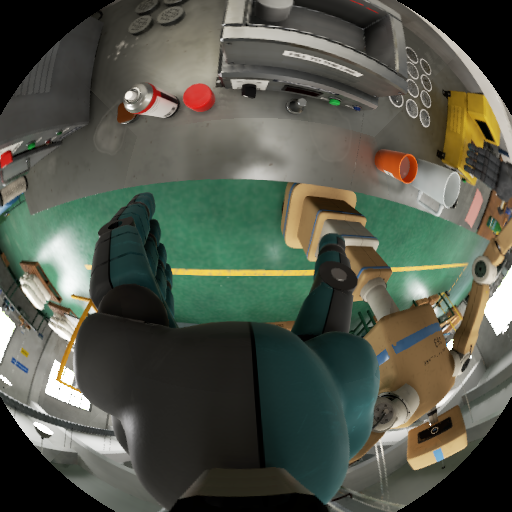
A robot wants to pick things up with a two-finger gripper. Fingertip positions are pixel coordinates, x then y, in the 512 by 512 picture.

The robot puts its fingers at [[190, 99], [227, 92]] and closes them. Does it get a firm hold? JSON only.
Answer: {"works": false, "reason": "finger_hits_object"}

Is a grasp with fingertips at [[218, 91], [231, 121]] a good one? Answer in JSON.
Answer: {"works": false, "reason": "slips"}

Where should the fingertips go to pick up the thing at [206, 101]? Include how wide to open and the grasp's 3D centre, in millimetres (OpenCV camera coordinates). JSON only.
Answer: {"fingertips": [[193, 114], [207, 84]], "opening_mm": 82, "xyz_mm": [-126, -353, 269]}

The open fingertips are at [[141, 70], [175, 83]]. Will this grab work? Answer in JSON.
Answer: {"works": false, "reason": "misses"}

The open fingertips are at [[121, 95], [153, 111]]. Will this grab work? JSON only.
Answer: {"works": true}

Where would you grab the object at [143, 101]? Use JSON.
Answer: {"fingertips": [[138, 79], [143, 115]]}

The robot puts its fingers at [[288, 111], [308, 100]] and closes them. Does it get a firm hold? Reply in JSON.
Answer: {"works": true}

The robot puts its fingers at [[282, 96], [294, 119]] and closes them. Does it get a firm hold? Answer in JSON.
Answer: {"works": false, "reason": "slips"}

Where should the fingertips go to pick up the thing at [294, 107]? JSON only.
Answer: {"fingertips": [[290, 93], [302, 116]]}

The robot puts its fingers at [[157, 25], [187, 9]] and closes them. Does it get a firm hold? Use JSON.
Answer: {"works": true}

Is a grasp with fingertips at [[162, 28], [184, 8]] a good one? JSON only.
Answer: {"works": true}

